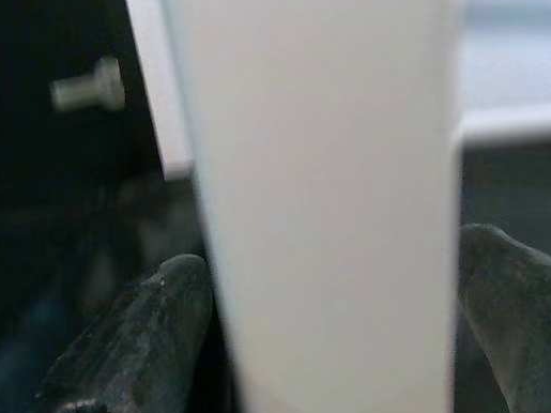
So how far is the surface at x=276, y=380 from the surface at x=126, y=311, in m? Answer: 0.026 metres
How far back from the lens is the surface at x=276, y=380, in m? Answer: 0.069 metres
I want to know how far the surface at x=531, y=254 is from the camera. Use m. Answer: 0.076 metres
Say the depth of the surface at x=462, y=278. Use m. Answer: 0.092 metres
Between the surface at x=531, y=254 and the surface at x=284, y=376, how far is it, in m? Answer: 0.049 metres
